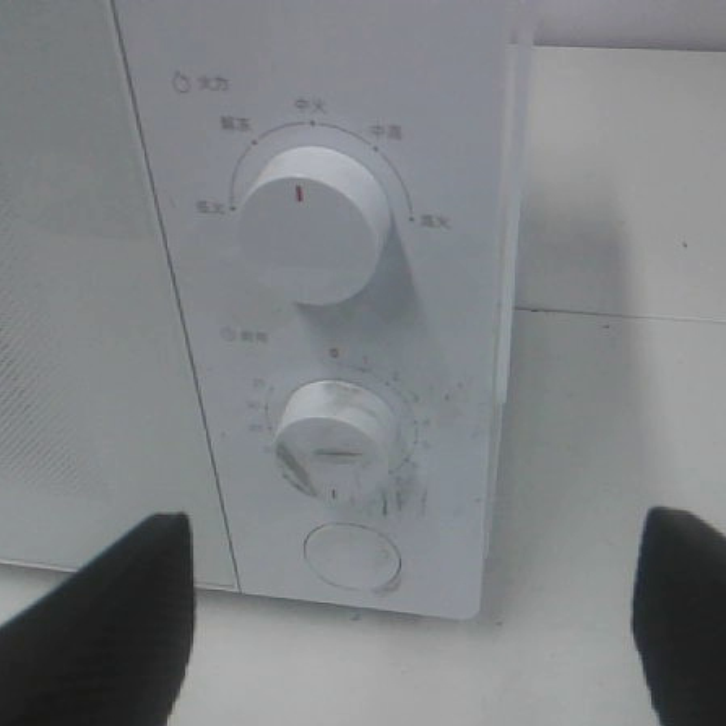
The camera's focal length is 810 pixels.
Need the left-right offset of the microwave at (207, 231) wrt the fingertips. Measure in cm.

5.4 cm left

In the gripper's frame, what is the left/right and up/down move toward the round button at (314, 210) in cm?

2.2 cm left, 3.6 cm up

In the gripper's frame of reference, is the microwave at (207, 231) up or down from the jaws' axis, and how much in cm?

2.5 cm up

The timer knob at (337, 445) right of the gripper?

No

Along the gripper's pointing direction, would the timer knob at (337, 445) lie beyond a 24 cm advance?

No

